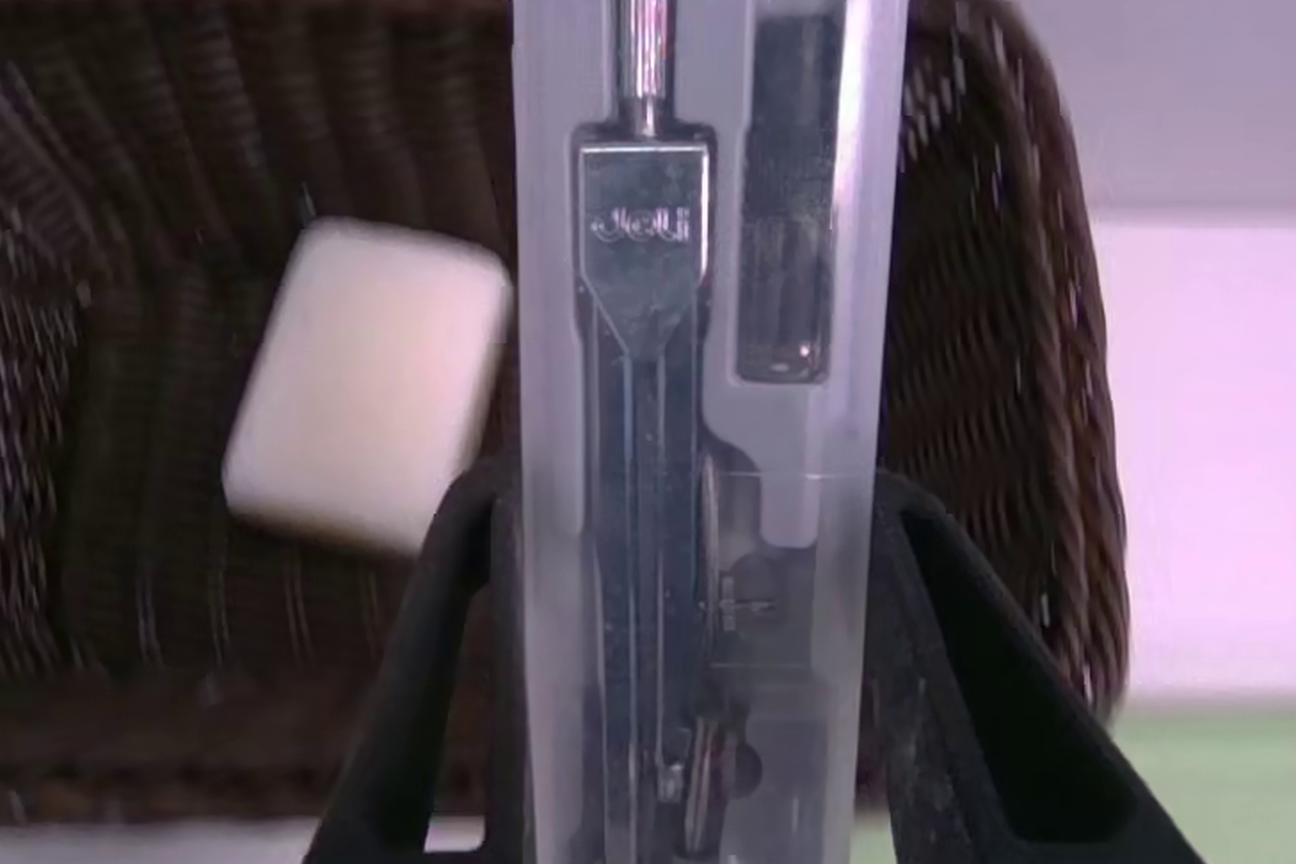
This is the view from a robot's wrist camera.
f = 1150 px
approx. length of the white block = 9.0cm
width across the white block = 6.4cm
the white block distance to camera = 30.8cm
